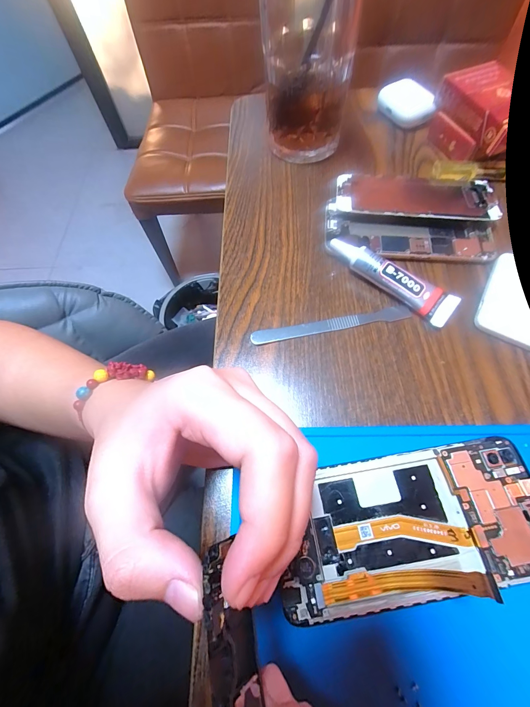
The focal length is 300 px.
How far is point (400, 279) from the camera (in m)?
0.225
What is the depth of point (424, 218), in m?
0.261
